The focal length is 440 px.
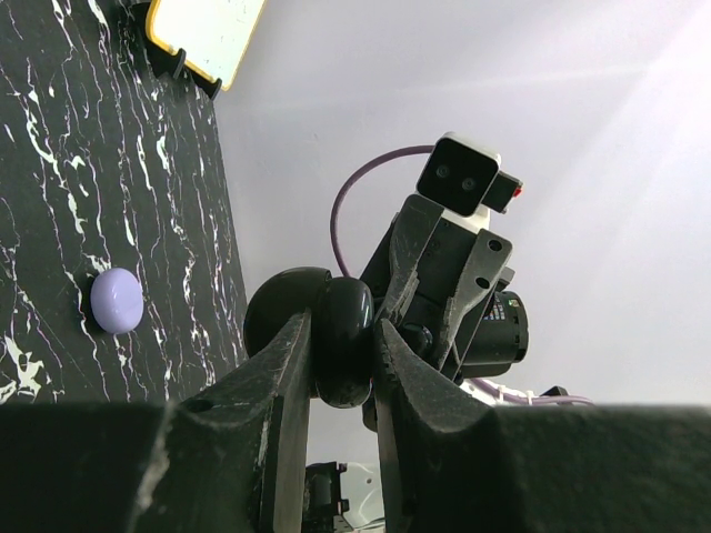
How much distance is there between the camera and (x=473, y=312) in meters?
0.23

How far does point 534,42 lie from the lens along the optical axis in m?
0.69

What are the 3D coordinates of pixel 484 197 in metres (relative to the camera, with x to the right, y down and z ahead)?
(0.088, -0.046, 0.279)

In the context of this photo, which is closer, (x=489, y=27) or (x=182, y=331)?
(x=182, y=331)

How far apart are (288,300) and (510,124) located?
680mm

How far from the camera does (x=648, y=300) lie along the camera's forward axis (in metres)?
0.75

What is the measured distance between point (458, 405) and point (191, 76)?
2.059 ft

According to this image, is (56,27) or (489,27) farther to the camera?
(489,27)

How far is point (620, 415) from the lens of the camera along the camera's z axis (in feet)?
0.12

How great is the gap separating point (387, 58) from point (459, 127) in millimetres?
164

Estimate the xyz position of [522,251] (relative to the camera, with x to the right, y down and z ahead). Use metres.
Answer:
(0.301, -0.031, 0.746)

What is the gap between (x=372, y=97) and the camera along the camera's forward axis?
724mm

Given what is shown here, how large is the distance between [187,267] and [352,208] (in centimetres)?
34.2

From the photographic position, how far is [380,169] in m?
0.75

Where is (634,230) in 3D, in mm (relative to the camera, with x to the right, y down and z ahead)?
(488, -66, 733)

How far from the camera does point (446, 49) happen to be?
0.71 meters

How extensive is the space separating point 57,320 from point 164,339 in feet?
0.50

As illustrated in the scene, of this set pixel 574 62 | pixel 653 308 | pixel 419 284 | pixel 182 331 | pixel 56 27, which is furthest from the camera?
pixel 653 308

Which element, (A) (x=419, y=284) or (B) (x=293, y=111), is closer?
(A) (x=419, y=284)

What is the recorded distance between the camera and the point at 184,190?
52.1 cm

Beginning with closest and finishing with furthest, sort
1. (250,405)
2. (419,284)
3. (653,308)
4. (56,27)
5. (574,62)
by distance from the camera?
(250,405) < (419,284) < (56,27) < (574,62) < (653,308)

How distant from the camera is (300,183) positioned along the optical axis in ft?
2.46

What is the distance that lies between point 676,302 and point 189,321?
79.6cm
